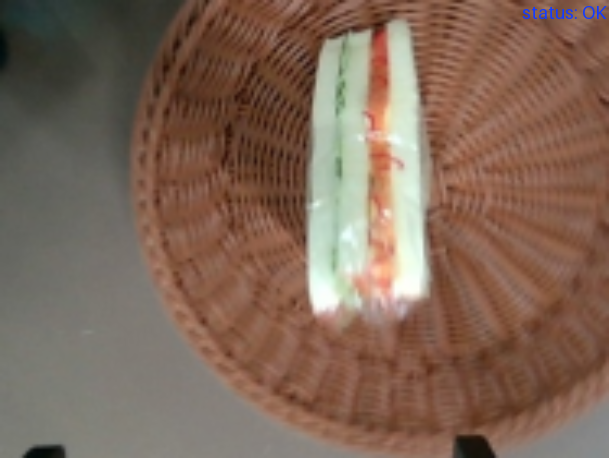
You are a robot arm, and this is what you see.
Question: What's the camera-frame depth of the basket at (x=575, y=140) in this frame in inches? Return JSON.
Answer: {"estimate_in": 13.6}

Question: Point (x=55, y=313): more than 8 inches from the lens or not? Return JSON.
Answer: {"estimate": true}

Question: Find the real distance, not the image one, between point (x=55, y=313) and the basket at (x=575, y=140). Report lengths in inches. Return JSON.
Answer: {"estimate_in": 13.2}

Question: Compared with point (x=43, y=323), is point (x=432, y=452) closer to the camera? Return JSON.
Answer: {"estimate": true}

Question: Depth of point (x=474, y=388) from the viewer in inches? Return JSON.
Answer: {"estimate_in": 14.7}

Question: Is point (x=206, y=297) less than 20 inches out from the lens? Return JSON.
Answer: {"estimate": true}

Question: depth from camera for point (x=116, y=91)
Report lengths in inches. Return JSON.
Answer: {"estimate_in": 15.5}

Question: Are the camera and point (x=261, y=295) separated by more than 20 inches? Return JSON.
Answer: {"estimate": false}

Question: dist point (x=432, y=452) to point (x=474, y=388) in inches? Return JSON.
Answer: {"estimate_in": 1.7}

